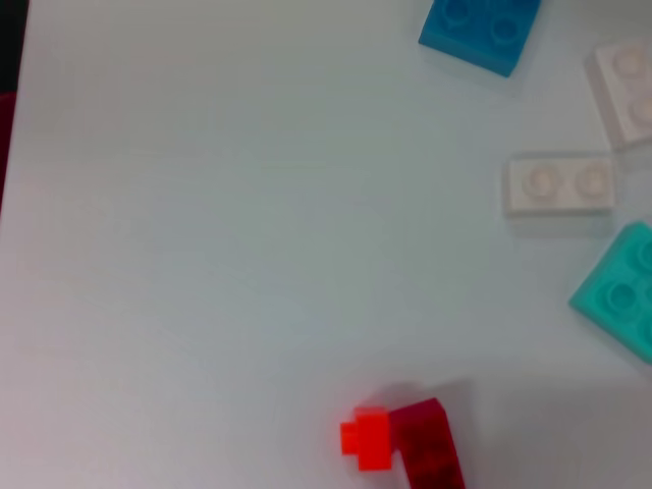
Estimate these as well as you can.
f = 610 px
- How far is the point at (315, 143) from me, looking through this camera?
Options: 400 mm | 195 mm
- 195 mm
- Estimate depth: the point at (419, 466).
Options: 173 mm | 82 mm | 39 mm
- 173 mm
- What's the depth to the point at (523, 352)?
Options: 343 mm | 190 mm
- 190 mm
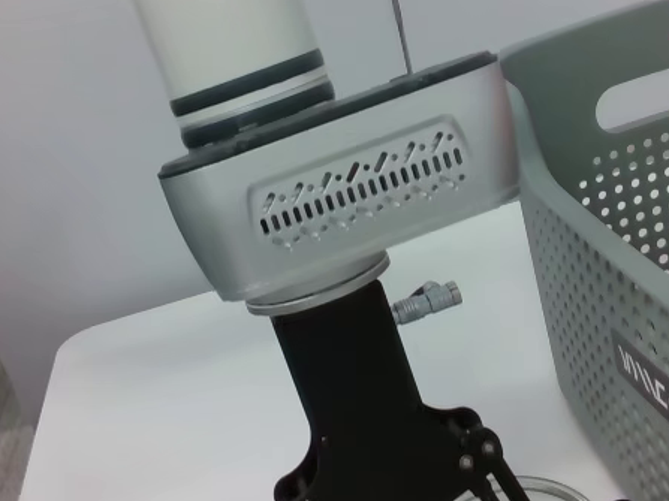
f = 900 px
- How far is the point at (225, 420) from me, looking through this camera?
Options: 1589 mm | 944 mm | 561 mm
- 561 mm
- Estimate depth: the point at (382, 213).
Options: 521 mm | 173 mm | 904 mm | 300 mm
- 300 mm
- What's the depth to the point at (407, 21)?
Options: 688 mm | 1094 mm
- 688 mm
